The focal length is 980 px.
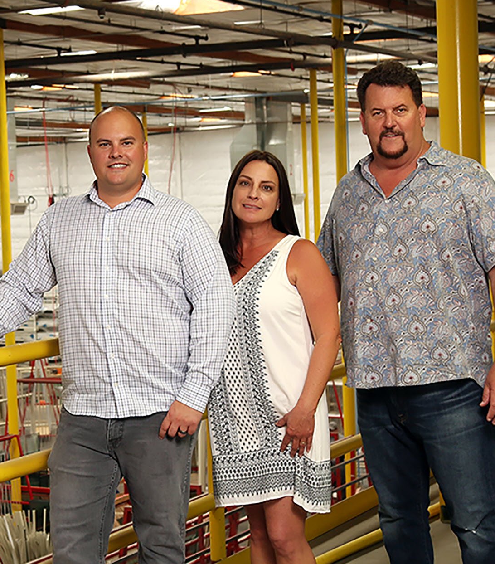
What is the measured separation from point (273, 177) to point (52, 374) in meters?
11.7

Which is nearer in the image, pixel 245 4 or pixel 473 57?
pixel 473 57

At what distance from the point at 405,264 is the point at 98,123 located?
0.88 metres

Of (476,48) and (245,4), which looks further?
(245,4)

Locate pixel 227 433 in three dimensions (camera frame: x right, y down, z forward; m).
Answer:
(-0.06, 0.42, 2.72)

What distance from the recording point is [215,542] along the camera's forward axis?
360 centimetres

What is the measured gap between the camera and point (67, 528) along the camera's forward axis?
249 centimetres

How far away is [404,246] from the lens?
2557 millimetres

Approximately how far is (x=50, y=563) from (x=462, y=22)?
2.55 metres

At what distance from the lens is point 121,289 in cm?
249

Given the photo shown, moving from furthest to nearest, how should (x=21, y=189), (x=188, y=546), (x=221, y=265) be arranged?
(x=21, y=189) > (x=188, y=546) > (x=221, y=265)

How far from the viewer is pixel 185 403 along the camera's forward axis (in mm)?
2452

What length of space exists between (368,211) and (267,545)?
0.99 m

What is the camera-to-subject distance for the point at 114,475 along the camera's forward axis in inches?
100

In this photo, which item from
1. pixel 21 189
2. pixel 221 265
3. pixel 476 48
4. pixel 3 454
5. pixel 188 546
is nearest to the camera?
pixel 221 265

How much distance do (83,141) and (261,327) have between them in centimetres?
1368

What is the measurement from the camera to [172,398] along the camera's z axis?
8.20 feet

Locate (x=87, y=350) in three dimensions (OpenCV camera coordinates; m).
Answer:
(-0.41, 0.18, 2.51)

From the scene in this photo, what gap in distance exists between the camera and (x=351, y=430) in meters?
10.4

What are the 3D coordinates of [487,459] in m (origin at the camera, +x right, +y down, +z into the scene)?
(0.62, 0.46, 2.57)

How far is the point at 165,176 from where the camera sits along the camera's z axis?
1606 centimetres

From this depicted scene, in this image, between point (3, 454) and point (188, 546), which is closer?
point (188, 546)

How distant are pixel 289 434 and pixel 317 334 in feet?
0.91
